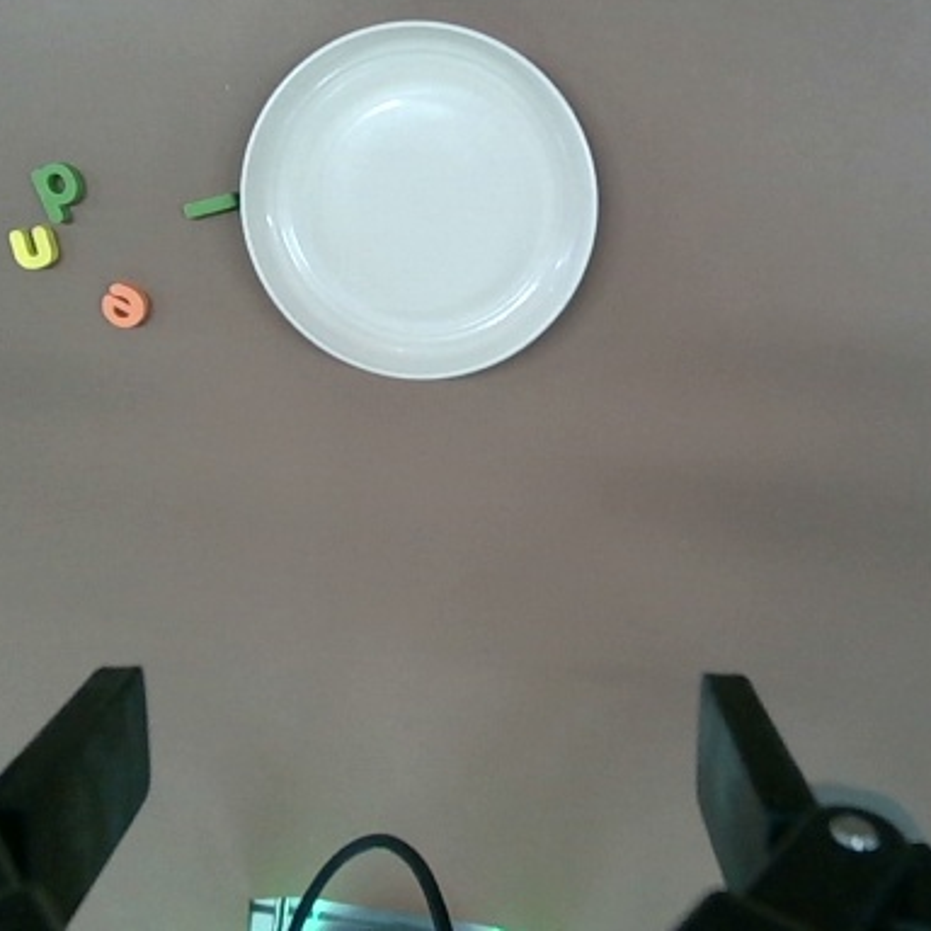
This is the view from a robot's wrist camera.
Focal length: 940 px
What up/down adjustment of the end effector, in its own frame, centers it on the beige plate near (418, 202)?
Options: down 10.2 cm | up 10.2 cm
up 10.2 cm

How much more forward travel do the fingers need to be level with the beige plate near (418, 202)?
Options: 74.6 cm | 39.1 cm
39.1 cm

How far apart sideways are the gripper tips and the beige plate near (418, 202), and in what direction?
Options: left 2.9 cm | right 2.9 cm
left 2.9 cm

